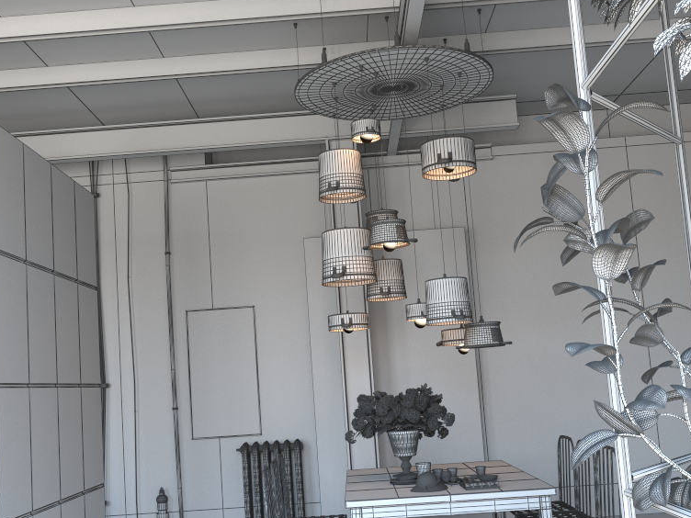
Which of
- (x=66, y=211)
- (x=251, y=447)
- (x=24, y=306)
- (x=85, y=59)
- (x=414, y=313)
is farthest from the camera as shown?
(x=251, y=447)

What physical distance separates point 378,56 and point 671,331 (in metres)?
4.67

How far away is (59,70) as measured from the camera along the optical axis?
694 centimetres

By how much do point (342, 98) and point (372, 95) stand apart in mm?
234

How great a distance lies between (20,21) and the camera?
6.02m

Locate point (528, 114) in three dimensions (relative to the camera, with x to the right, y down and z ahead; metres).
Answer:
(2.04, -1.60, 9.19)

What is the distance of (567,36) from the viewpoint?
22.8 feet

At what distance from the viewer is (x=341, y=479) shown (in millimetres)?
8009

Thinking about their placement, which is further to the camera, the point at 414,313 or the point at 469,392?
the point at 469,392

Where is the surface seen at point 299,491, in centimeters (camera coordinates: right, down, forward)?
(-45, 226, 782)

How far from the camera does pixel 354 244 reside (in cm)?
596

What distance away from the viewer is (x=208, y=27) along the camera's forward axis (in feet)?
20.0

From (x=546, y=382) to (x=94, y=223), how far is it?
15.4 feet

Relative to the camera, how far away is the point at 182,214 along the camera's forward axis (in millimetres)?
8613

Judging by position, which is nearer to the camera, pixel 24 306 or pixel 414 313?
pixel 24 306

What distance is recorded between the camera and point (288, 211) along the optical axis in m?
8.61

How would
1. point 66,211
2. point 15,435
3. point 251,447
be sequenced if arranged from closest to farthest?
point 15,435, point 66,211, point 251,447

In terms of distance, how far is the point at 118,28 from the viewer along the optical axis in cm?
601

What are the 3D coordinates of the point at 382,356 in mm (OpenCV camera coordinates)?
(375, 987, 8190)

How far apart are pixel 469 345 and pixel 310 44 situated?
2.96m

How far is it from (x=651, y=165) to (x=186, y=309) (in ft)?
16.7

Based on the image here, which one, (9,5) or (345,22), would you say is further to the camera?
(345,22)

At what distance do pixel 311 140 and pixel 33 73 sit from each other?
2590 millimetres
